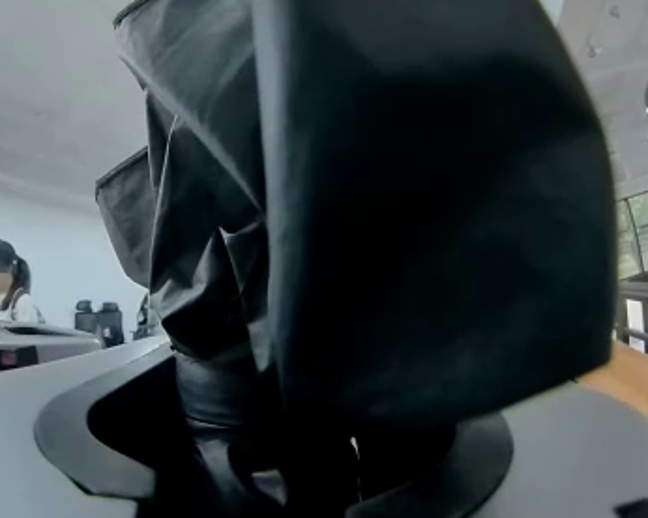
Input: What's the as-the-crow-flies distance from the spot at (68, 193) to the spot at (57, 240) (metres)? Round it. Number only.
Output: 0.7
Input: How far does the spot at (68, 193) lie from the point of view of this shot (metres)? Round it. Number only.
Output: 3.2
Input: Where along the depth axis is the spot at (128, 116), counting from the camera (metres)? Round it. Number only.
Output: 3.0
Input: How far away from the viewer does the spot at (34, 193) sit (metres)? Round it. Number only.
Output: 2.8
